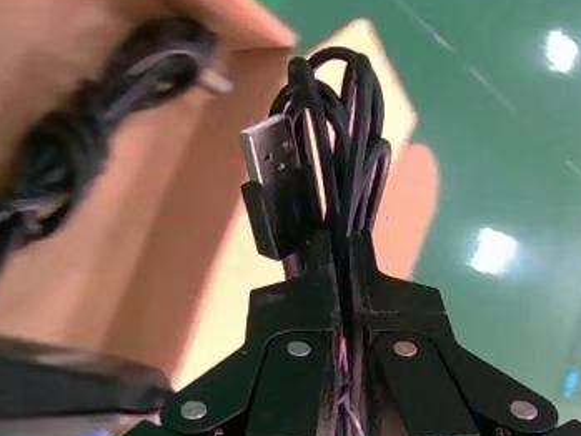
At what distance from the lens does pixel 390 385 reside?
10.6 centimetres

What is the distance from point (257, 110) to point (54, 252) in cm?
12.0

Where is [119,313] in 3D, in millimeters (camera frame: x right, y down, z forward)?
(-88, 49, 370)

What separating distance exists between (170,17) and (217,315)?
0.488 ft

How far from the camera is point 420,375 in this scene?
108 millimetres

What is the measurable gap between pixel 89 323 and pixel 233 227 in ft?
0.29

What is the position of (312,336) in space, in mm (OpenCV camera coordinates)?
(4, 20, 119)

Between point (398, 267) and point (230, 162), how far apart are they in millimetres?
206

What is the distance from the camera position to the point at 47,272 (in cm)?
34.6

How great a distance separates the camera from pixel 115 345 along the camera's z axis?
0.36 meters

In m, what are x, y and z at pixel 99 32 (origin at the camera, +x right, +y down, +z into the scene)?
(-0.091, -0.088, 0.351)

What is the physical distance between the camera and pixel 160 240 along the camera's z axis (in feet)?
1.22

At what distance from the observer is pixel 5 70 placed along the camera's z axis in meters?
0.32

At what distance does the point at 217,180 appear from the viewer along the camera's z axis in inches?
14.34

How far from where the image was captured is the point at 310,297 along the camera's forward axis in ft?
0.43

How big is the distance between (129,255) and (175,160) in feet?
0.18

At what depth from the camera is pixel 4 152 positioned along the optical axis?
32.5cm
